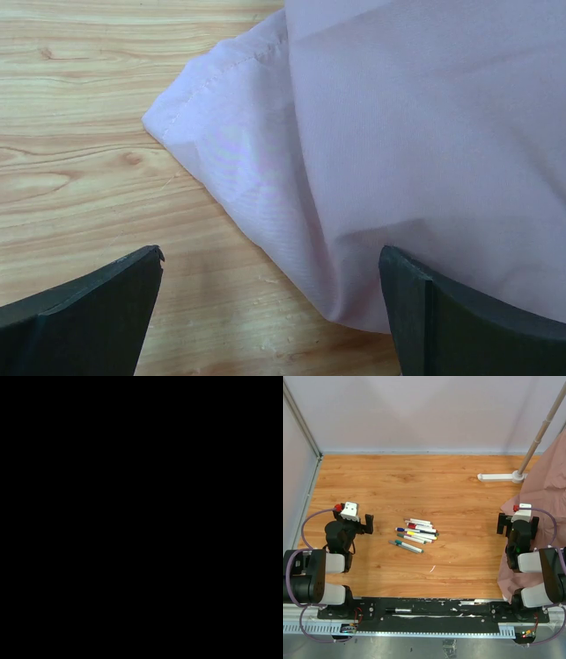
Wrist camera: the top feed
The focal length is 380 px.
Sideways adjustment for the pink garment at 460,141? Measure in inches. right: 2.7 inches
Please tell me the depth of the pink garment at 460,141 as seen from the camera. Measure in inches. 5.4 inches
